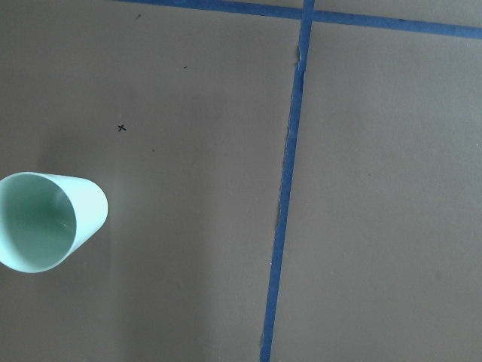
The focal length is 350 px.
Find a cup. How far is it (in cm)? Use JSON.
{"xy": [50, 213], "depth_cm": 33.2}
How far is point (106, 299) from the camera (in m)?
0.349
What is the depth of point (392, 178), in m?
0.336
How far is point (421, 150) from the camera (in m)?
0.334
